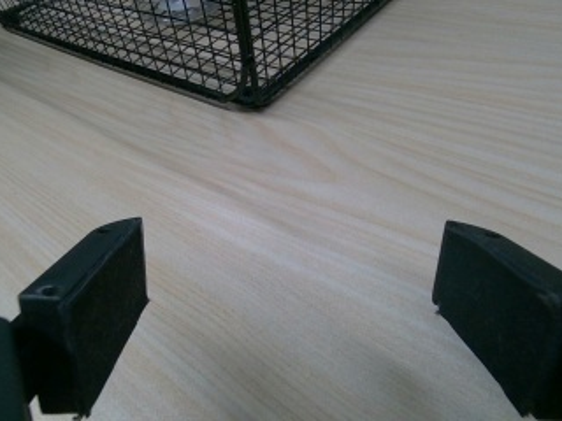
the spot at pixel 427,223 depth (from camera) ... 15.3 centimeters
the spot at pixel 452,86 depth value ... 21.0 centimeters
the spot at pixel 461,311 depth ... 8.7 centimeters
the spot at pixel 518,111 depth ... 19.2 centimeters
